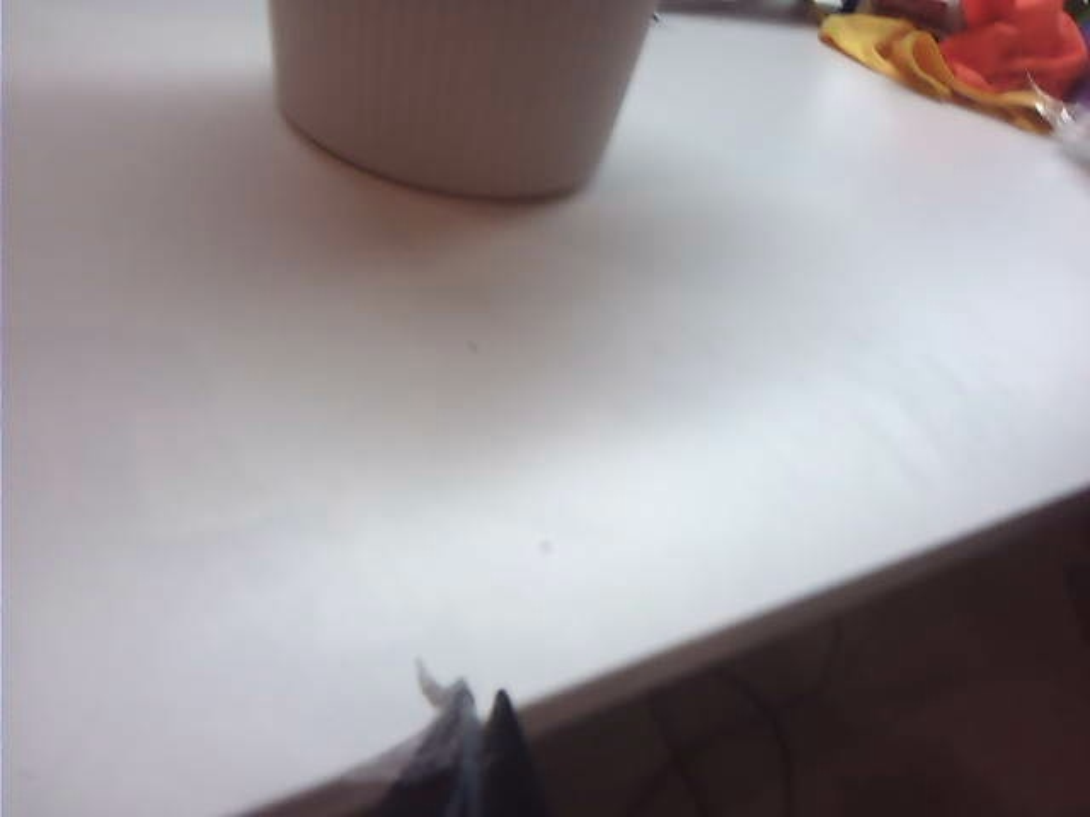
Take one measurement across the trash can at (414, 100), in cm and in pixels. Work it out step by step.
True size ≈ 18.1 cm
Edge pixels: (276, 100), (622, 100)
Size in the image = 622 - 276 = 346 px
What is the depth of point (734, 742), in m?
0.941
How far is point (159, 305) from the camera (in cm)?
29.1
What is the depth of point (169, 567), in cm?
21.6
